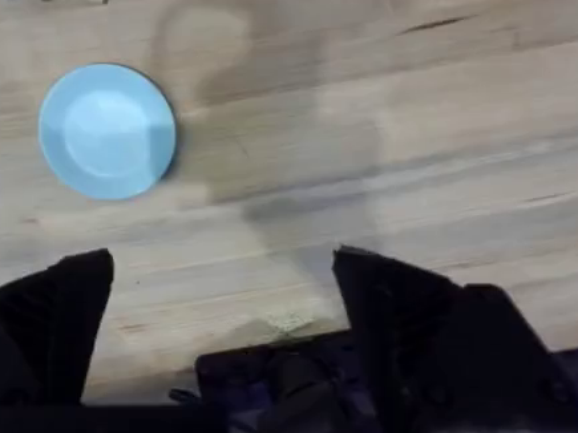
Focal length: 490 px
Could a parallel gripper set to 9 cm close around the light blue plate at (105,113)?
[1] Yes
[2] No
2
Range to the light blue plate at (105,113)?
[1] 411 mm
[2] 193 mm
1
